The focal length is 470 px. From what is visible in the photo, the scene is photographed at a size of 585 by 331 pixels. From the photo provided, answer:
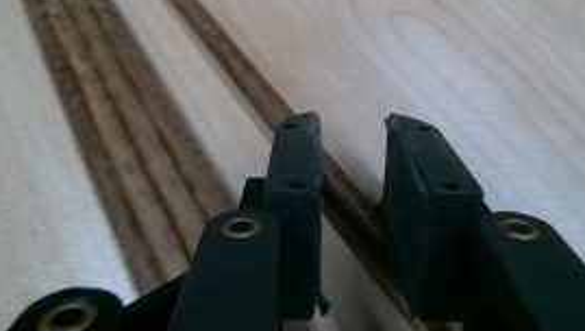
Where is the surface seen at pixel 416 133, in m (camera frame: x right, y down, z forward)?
(0.023, -0.006, 0.087)

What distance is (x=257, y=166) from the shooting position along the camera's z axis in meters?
0.119

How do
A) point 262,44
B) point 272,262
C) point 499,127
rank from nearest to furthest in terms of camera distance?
point 272,262 < point 499,127 < point 262,44

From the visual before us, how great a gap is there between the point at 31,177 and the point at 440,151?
10.5 cm

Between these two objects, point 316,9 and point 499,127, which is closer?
point 499,127

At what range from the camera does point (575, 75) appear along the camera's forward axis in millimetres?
118

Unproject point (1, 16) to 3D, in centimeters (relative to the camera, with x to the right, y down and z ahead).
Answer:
(-9.4, -4.8, 15.4)

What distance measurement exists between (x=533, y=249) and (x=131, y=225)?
0.293 ft

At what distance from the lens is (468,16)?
130mm

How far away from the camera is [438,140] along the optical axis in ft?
0.277

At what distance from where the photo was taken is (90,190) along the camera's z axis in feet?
0.403

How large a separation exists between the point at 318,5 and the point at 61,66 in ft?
0.257

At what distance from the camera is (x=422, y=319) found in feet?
0.250

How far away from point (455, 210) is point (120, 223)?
81mm

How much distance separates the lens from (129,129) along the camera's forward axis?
12.9cm

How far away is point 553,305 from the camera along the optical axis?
0.055 meters

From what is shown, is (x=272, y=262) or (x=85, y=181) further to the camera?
(x=85, y=181)

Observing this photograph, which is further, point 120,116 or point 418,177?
point 120,116

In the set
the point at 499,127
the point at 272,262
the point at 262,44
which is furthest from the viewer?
the point at 262,44

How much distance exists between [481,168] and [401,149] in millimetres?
37

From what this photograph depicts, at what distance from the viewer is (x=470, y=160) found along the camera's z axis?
0.370 feet

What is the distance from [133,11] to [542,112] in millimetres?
122

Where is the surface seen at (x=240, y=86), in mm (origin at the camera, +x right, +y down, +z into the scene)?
(-14, -22, 130)
